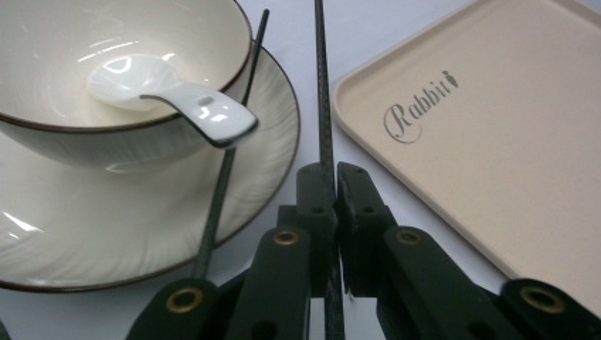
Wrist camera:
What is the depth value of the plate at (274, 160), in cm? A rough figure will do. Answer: Estimated at 17 centimeters.
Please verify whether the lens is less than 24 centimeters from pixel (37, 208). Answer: Yep.
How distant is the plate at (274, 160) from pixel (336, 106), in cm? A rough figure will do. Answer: My estimate is 7 centimeters.
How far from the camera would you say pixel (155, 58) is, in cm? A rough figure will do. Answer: It's roughly 17 centimeters from the lens.
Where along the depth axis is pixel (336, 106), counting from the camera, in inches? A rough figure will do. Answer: 8 inches.
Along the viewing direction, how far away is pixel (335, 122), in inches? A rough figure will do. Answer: Close to 9 inches.
